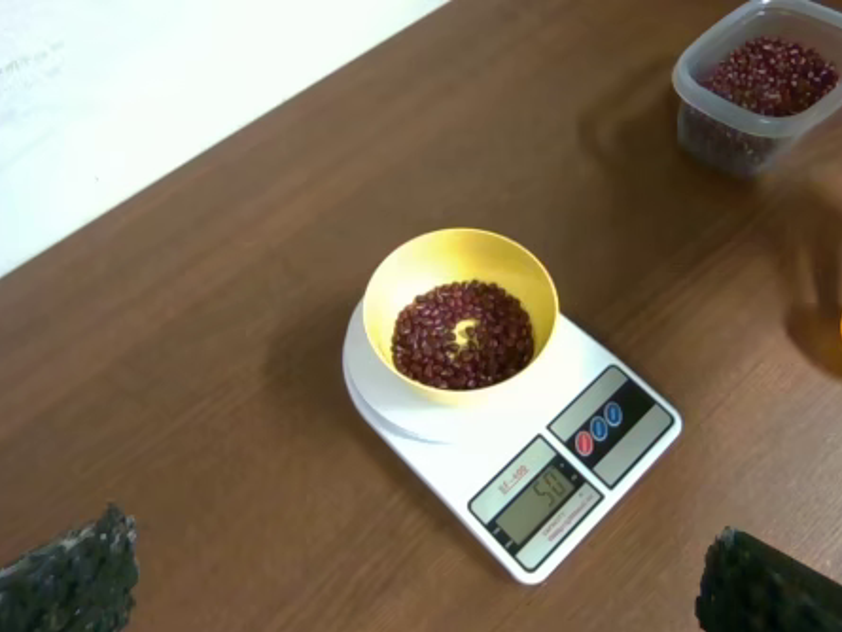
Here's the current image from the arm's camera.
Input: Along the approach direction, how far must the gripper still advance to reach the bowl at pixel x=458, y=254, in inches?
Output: ~13.0 in
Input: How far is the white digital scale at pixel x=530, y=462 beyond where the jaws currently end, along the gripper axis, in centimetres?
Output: ~24.6 cm
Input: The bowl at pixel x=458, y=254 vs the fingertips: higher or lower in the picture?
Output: Higher
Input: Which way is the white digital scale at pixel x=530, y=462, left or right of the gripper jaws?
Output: Right
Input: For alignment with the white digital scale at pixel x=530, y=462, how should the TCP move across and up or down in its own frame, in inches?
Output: 2.5 in right, 6.6 in down
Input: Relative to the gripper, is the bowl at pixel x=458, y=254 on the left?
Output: No
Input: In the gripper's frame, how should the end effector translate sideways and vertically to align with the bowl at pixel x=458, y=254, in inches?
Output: 0.8 in right, 2.3 in down
